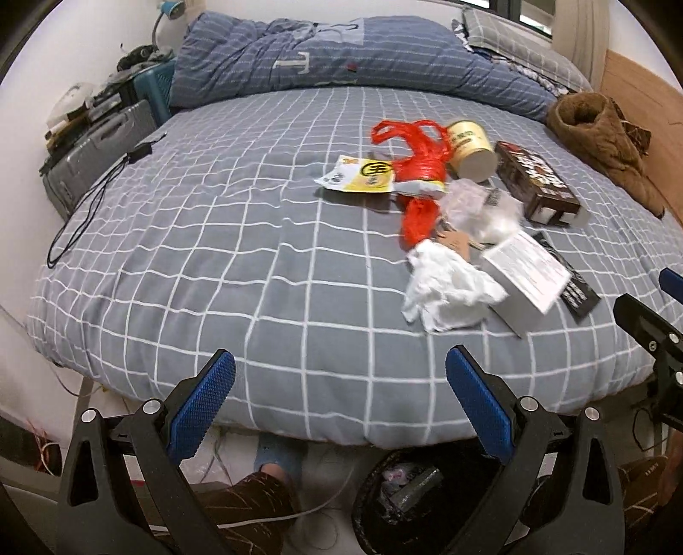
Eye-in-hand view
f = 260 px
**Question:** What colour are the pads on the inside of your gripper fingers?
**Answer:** Blue

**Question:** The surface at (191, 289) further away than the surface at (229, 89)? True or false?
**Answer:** False

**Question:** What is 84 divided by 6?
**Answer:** 14

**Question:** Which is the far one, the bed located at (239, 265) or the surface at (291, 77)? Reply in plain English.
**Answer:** As for the bed located at (239, 265) and the surface at (291, 77), the farther away is the surface at (291, 77).

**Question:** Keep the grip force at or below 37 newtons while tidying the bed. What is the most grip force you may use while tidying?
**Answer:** I may use at most 37 newtons of grip force.

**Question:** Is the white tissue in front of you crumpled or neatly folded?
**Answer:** The white tissue is crumpled.

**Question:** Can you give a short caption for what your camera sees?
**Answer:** Robot grippers face a bed with a checked grey cover and a small pile of litter and boxes on it.

